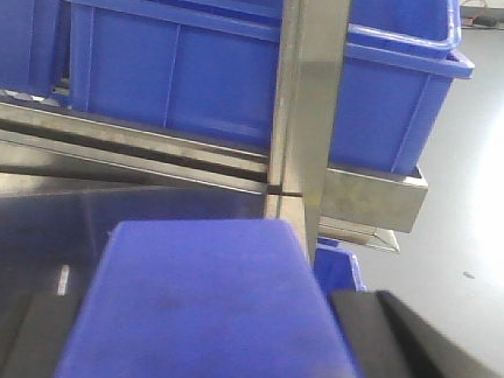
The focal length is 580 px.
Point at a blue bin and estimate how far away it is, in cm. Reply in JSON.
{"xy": [205, 363], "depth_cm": 7.9}
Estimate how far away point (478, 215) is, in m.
2.002
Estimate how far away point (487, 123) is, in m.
2.721
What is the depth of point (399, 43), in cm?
64.8
